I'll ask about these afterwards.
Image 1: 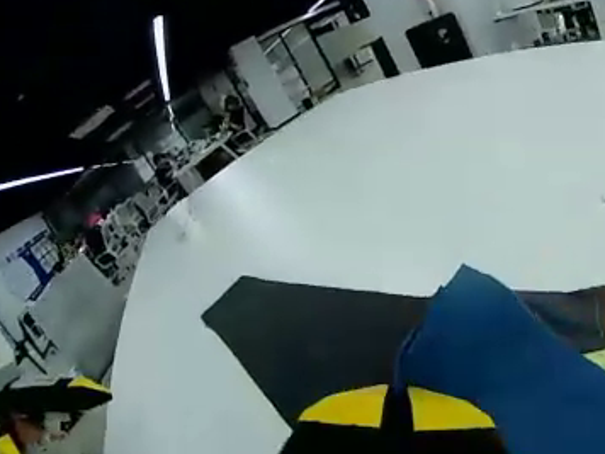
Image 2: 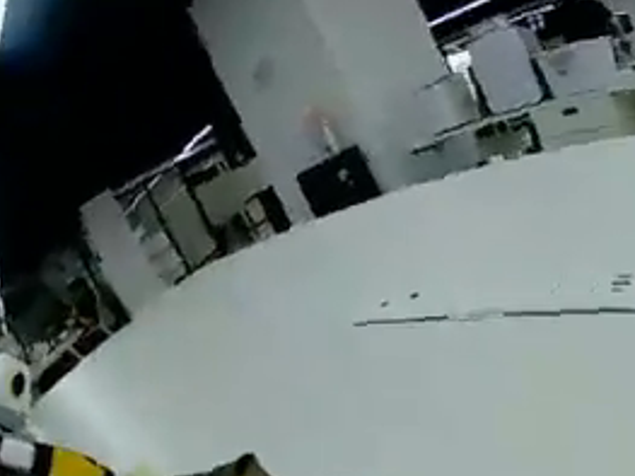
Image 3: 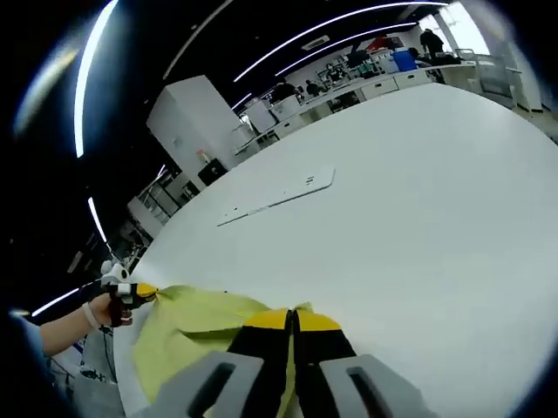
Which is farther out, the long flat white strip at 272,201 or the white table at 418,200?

The long flat white strip.

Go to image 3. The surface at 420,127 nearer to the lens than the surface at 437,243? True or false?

False.

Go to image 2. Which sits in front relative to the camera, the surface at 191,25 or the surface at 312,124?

The surface at 312,124.

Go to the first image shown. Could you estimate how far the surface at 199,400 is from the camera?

32.0 centimetres.

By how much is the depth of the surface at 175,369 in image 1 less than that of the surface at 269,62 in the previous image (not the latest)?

271.9 centimetres.

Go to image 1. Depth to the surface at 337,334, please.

28.9 centimetres.

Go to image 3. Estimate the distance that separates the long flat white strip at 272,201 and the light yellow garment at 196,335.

25.0 centimetres.

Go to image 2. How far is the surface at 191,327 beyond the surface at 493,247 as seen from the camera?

44.9 centimetres.

